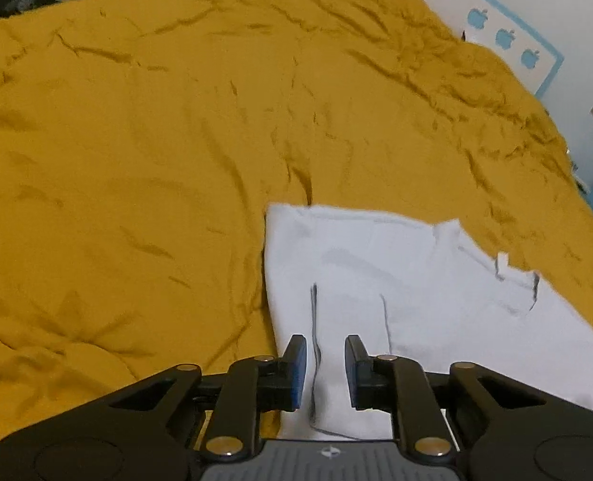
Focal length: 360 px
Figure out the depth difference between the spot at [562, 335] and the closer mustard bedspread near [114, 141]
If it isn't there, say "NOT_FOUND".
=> Depth difference is 2.7 inches.
